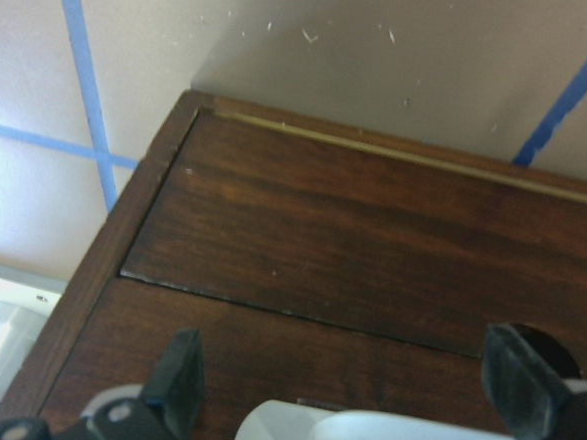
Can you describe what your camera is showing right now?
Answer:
I see a dark brown wooden surface with a raised edge against a pale background marked with blue lines, with a smooth white object at the bottom between my dark gripper fingers.
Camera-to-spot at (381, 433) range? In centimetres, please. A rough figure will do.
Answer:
Approximately 17 cm
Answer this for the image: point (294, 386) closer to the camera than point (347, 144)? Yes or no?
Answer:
Yes
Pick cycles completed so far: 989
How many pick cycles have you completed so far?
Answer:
I have completed 989 pick cycles so far.
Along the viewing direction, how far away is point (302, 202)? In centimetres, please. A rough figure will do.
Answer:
Approximately 21 cm
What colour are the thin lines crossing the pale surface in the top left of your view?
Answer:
The lines are blue.
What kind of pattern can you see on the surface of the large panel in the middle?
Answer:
It has a streaky wood-grain pattern.
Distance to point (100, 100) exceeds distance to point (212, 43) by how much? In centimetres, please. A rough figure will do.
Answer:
Approximately 4 cm
